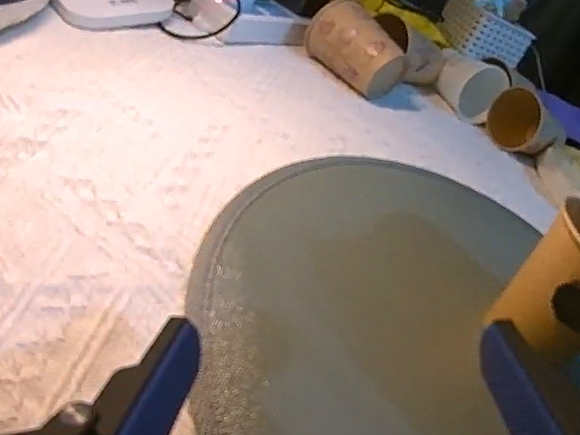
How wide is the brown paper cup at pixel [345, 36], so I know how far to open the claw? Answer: Roughly 6.0 cm
